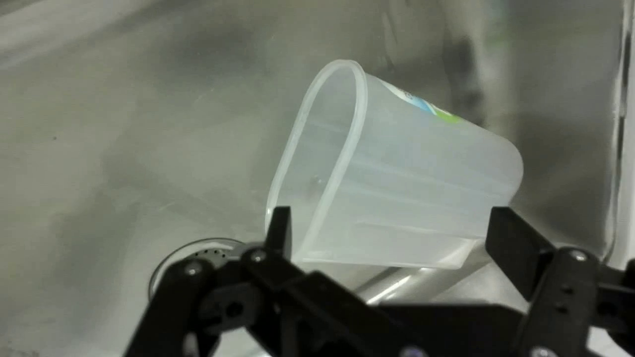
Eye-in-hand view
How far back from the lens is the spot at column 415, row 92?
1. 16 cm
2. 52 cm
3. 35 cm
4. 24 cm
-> 3. 35 cm
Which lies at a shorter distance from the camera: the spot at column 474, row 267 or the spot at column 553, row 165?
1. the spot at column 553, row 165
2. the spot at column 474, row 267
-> 1. the spot at column 553, row 165
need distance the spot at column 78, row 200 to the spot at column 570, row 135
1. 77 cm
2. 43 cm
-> 2. 43 cm
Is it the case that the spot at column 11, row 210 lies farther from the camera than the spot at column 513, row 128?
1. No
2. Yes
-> 1. No
